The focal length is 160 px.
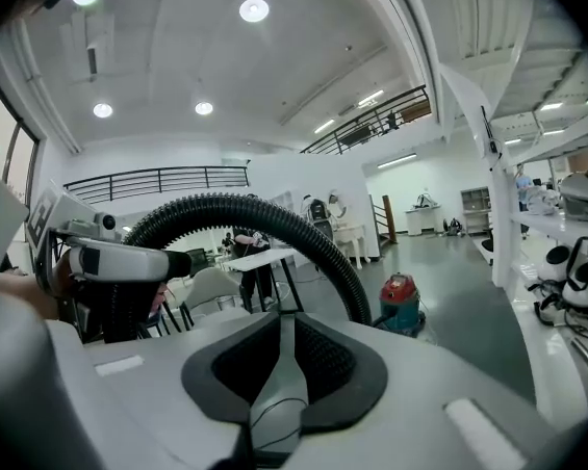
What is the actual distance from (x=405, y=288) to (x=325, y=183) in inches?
109.80

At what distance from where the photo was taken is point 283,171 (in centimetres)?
407.6

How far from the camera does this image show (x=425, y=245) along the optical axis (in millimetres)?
2994

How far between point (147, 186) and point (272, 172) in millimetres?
3833

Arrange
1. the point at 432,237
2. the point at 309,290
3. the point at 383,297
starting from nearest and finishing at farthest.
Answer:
the point at 383,297
the point at 309,290
the point at 432,237

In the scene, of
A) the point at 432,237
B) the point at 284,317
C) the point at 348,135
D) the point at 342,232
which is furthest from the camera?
the point at 348,135

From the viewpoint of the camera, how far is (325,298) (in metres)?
1.994

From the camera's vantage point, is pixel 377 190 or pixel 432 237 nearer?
pixel 432 237

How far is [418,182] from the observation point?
403.0cm

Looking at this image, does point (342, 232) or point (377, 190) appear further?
point (377, 190)

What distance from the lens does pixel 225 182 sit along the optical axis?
512.3 cm

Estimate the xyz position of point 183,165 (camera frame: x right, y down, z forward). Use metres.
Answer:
(-3.574, -2.264, 4.211)

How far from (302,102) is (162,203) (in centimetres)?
634.9

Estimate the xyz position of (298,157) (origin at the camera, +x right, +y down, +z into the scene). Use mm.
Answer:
(114, -1937, 3689)

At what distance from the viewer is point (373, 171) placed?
4984mm

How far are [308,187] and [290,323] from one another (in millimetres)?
2942

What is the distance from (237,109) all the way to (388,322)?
22.695 ft

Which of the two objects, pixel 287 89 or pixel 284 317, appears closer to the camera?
pixel 284 317

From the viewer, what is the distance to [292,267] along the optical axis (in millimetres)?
3730

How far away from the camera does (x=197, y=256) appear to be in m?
3.027

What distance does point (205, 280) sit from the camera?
4.007 ft

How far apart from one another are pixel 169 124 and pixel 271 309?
6301 millimetres

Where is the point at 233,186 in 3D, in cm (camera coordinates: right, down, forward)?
(-213.5, -172.3, 521.8)
